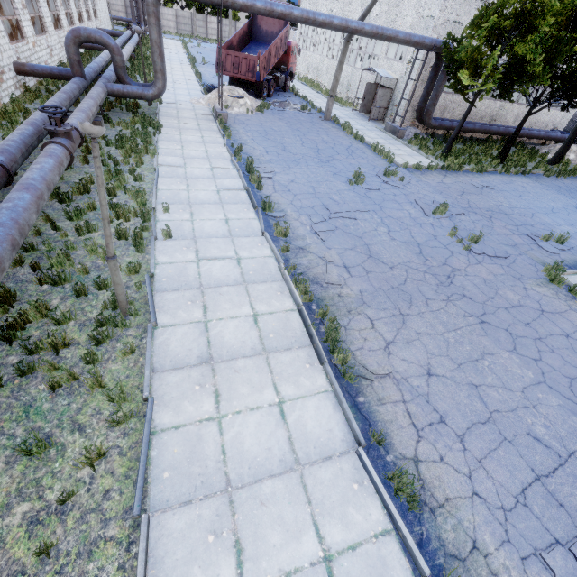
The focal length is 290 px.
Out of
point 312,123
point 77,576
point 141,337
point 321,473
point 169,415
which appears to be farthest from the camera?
point 312,123

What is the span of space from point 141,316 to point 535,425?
767 cm

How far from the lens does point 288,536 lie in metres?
3.59

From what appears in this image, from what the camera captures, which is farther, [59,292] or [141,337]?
[59,292]

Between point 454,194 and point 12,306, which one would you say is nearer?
point 12,306

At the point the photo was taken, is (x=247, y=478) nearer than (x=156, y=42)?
Yes

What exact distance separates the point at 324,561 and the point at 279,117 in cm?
2191

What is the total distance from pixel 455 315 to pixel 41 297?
9.18 m

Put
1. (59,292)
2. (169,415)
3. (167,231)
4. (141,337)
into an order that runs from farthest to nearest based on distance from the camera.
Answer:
(167,231) > (59,292) > (141,337) > (169,415)

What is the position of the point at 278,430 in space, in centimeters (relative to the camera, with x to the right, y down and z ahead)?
(-16, 222, 452)

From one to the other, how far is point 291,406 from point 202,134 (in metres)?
14.4

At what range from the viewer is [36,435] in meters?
3.80

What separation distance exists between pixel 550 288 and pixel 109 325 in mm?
11812

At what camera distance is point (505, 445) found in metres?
4.88

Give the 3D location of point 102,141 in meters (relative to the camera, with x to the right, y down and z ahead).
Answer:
(-7.68, -6.04, 11.90)

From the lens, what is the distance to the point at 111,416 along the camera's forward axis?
3922mm

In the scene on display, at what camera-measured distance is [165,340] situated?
5379mm

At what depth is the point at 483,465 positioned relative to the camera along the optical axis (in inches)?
181

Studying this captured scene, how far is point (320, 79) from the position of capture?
32.6 meters

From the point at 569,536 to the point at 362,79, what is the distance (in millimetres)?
30715

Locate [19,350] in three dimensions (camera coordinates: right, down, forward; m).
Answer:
(-4.52, 1.04, 4.84)

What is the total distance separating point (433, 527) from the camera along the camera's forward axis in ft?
12.8

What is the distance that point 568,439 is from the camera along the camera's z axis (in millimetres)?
5145
